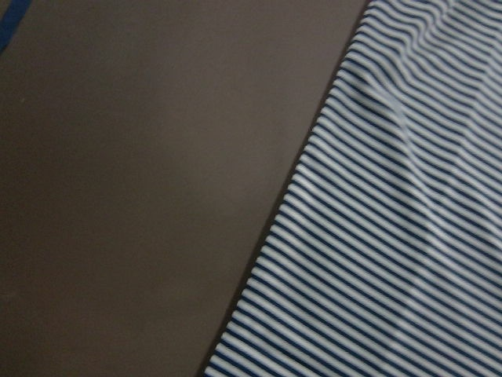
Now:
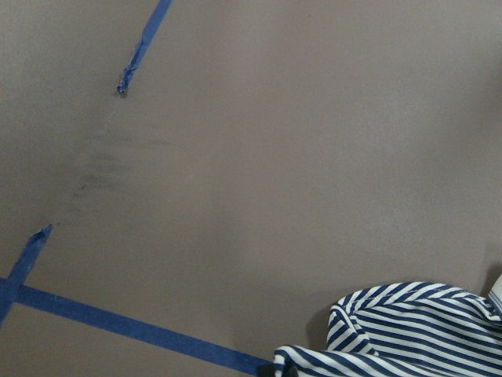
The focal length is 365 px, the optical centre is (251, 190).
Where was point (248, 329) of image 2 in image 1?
out of view
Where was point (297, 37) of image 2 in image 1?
out of view
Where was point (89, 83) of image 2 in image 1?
out of view
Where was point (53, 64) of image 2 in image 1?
out of view
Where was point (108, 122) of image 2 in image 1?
out of view
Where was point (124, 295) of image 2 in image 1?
out of view
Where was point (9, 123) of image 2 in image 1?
out of view
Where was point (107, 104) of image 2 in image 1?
out of view
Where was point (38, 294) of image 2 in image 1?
out of view
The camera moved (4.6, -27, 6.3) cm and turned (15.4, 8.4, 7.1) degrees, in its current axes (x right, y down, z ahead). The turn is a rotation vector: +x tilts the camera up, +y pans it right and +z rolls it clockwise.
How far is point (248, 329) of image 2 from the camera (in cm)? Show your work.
In image 1: out of view, so can't triangulate
Depth by eye ≈ 22.2 cm
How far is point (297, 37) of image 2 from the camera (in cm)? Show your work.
In image 1: out of view, so can't triangulate
Depth by eye ≈ 31.7 cm
